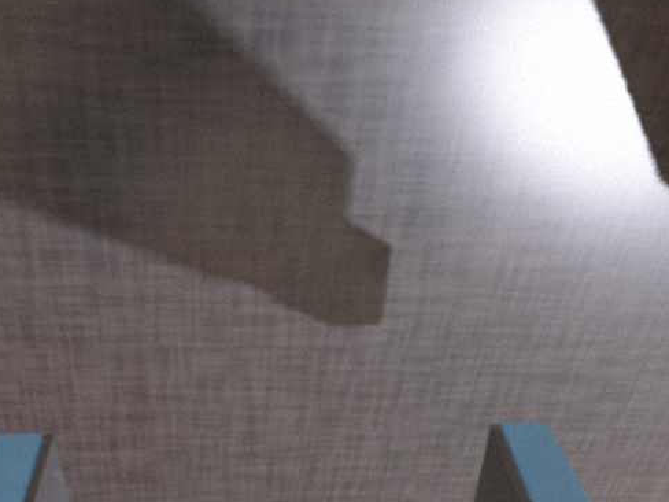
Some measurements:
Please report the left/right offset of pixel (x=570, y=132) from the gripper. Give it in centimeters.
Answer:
right: 5.0
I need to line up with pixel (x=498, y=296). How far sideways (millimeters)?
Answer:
right: 45
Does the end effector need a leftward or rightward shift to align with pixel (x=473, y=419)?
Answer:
right
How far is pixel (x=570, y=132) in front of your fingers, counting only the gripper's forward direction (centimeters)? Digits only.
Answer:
2.9
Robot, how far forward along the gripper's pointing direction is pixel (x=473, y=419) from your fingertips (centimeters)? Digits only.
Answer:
3.2
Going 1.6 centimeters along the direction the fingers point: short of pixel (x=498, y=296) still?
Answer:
Yes
